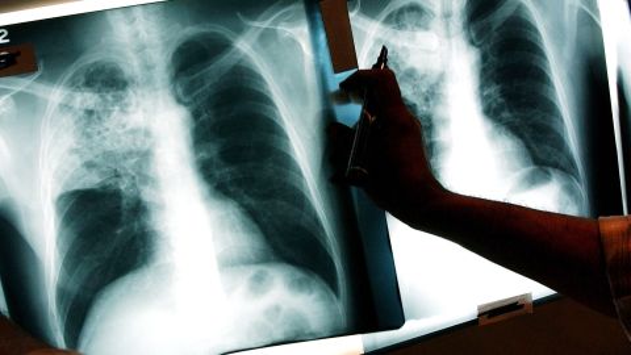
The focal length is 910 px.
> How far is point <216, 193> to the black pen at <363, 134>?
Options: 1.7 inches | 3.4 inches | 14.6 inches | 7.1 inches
7.1 inches
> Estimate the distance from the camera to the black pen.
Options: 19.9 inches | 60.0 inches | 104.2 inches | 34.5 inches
34.5 inches
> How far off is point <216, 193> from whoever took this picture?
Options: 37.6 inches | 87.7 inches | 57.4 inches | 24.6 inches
37.6 inches
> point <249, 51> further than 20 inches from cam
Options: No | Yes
Yes
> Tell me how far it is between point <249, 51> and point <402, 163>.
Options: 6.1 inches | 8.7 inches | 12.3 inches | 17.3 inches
8.7 inches
